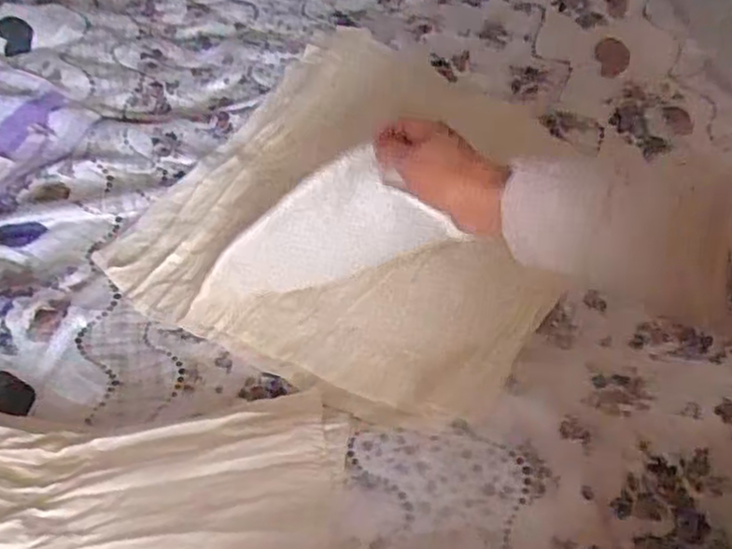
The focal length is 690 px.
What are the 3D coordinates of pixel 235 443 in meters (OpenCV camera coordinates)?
(-0.098, 0.127, 0.528)

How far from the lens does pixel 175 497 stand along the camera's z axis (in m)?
0.505

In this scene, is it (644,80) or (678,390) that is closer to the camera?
(678,390)

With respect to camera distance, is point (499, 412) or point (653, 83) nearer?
point (499, 412)

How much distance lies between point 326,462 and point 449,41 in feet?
1.827

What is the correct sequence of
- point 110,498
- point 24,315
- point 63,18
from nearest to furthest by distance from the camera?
point 110,498 < point 24,315 < point 63,18

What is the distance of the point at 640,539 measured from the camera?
47.9 centimetres

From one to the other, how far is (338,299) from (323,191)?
5.13 inches

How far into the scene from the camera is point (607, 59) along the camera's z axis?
0.839 m

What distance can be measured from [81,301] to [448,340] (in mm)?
343

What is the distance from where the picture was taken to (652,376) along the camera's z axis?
22.43 inches

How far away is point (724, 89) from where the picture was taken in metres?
0.818

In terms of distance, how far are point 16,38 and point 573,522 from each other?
32.62 inches

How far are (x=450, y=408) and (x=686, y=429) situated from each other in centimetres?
18.3

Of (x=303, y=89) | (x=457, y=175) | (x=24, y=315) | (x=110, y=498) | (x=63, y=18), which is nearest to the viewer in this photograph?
(x=457, y=175)

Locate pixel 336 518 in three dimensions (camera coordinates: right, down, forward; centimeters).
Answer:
(-2.1, 17.5, 49.8)

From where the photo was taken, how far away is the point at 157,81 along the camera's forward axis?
0.827 metres

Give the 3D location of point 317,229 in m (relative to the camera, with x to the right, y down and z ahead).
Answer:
(-0.040, -0.038, 0.583)

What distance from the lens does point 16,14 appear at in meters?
0.882

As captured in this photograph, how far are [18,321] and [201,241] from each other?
174 mm

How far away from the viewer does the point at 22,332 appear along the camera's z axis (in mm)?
630

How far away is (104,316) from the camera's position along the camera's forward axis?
660 mm

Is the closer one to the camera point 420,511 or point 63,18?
point 420,511
